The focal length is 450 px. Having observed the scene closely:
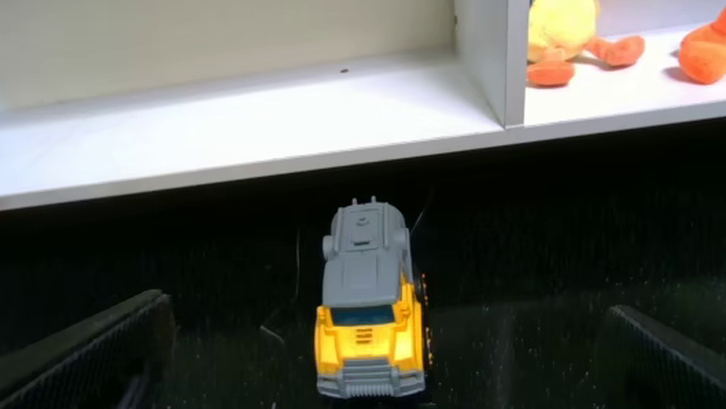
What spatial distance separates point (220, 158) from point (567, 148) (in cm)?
32.0

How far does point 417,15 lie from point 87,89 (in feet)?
1.19

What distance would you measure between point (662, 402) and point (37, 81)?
23.06 inches

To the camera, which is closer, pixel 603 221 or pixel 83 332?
pixel 83 332

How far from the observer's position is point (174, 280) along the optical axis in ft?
1.17

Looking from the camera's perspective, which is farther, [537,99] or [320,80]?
[320,80]

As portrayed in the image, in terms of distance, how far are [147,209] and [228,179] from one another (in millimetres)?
194

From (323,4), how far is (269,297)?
0.925ft

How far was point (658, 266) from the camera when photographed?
0.969ft

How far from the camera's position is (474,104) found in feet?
1.08

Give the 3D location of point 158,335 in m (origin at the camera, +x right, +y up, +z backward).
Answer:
(-0.043, -0.028, -0.094)

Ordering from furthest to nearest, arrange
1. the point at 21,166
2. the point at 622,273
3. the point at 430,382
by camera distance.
the point at 21,166
the point at 622,273
the point at 430,382

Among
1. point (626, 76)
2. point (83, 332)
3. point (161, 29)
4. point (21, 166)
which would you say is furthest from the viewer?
point (161, 29)

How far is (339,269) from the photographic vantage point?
9.47 inches

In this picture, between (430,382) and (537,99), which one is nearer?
(430,382)

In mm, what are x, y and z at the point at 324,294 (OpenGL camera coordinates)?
(-20, -46, -232)

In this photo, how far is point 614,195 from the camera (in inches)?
14.15

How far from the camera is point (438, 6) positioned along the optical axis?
1.392 ft

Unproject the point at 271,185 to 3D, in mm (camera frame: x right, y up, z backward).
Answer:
(-94, 19, -456)

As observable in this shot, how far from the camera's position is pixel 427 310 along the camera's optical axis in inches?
11.65

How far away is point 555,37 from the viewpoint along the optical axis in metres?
0.33

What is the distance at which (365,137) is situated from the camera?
308mm

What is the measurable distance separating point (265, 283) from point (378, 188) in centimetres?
14.3
